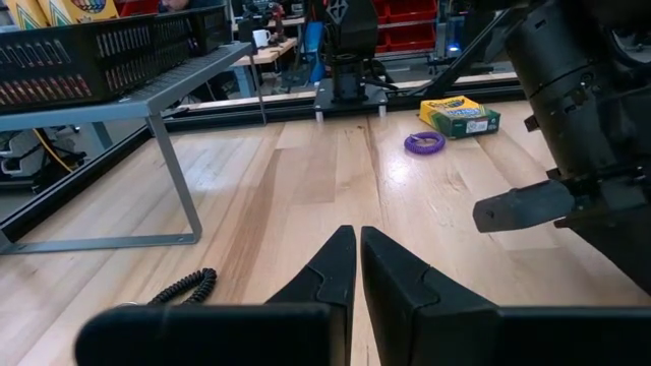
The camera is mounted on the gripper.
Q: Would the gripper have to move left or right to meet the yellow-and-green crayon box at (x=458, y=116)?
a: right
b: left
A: a
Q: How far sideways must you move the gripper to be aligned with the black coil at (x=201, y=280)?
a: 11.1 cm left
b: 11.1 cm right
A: a
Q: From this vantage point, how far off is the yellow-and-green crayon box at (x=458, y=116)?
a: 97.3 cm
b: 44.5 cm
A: b
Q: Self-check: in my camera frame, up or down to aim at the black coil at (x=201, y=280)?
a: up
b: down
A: b
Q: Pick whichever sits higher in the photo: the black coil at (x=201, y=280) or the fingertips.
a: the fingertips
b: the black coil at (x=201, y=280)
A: a
